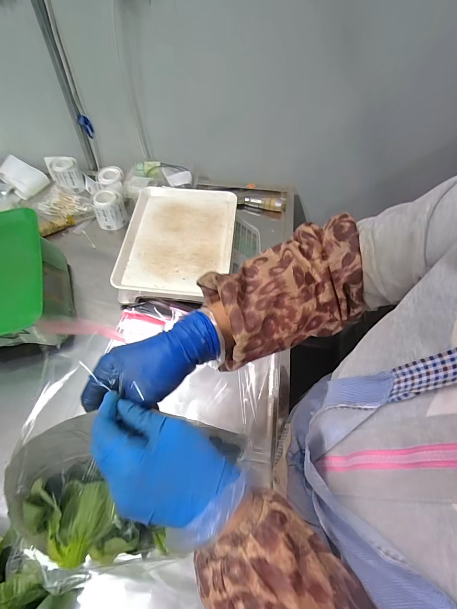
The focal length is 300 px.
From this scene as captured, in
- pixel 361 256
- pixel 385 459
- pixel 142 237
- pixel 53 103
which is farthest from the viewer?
pixel 53 103

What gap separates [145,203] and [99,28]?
275 millimetres

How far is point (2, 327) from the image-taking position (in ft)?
1.445

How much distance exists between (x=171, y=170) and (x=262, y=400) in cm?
57.4

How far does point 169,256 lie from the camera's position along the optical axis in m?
0.586

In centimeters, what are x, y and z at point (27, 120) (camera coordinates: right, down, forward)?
(-49.4, -43.7, 75.0)

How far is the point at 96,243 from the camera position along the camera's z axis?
2.339 ft

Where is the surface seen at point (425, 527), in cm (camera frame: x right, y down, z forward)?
(11.4, 13.2, 17.0)

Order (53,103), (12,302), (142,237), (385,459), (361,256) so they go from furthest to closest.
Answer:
(53,103) → (142,237) → (12,302) → (361,256) → (385,459)

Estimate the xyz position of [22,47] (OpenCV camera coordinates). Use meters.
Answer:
(-0.412, -0.495, 0.627)

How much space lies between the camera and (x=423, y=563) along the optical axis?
0.161m

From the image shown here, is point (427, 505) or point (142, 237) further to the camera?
point (142, 237)

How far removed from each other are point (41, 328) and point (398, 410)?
535 mm

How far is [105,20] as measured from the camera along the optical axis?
1.798 feet

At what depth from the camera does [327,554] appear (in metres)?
0.199

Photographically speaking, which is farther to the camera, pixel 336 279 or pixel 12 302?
pixel 12 302

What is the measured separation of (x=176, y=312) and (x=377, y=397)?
414mm

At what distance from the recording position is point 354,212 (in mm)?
881

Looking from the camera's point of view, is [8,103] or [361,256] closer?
[361,256]

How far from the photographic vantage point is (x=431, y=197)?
0.275m

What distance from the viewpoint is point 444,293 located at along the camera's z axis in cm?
22.1

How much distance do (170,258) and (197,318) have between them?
0.335 m

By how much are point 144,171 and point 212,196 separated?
0.206 m
